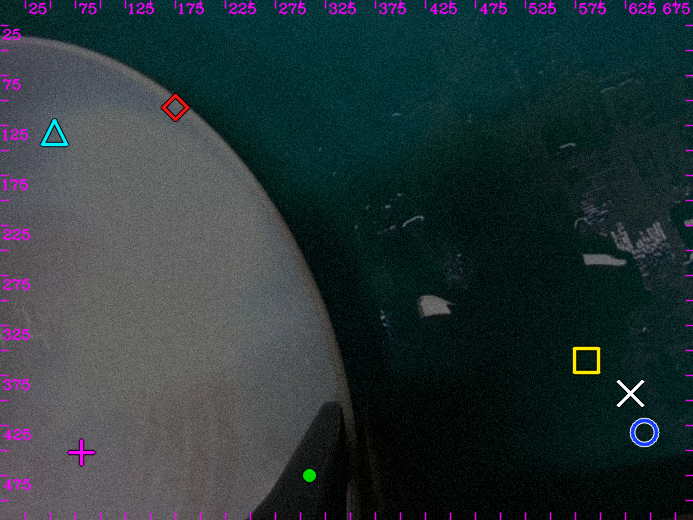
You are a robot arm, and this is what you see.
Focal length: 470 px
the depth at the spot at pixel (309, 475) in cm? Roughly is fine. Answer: 6 cm
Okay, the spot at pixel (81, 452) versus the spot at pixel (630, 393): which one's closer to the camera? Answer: The spot at pixel (630, 393)
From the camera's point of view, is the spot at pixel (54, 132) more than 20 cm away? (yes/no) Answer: No
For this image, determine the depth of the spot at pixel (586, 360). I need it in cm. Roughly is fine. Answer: 9 cm
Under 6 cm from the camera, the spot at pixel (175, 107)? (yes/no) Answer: No
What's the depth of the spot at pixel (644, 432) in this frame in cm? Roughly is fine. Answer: 8 cm
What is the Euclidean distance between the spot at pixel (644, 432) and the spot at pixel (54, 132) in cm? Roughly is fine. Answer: 15 cm
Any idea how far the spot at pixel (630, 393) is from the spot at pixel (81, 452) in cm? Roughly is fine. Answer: 13 cm
